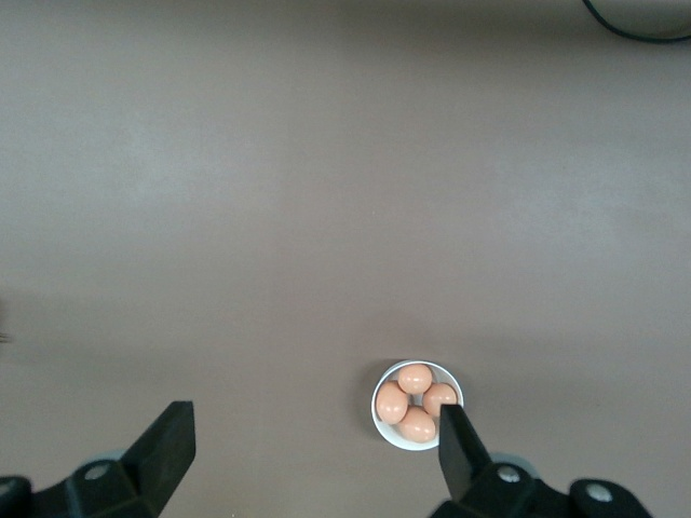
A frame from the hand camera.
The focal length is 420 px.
Operator: Depth estimate for the surface at <634, 421>, please.
Robot: 583 mm
Operator: What distance is the surface at <463, 275> from the camera at?
Robot: 565 mm
Operator: Depth of the surface at <333, 123> from the viewer?
Robot: 548 mm
Operator: Distance of the surface at <262, 381> from the lens?
Robot: 571 mm
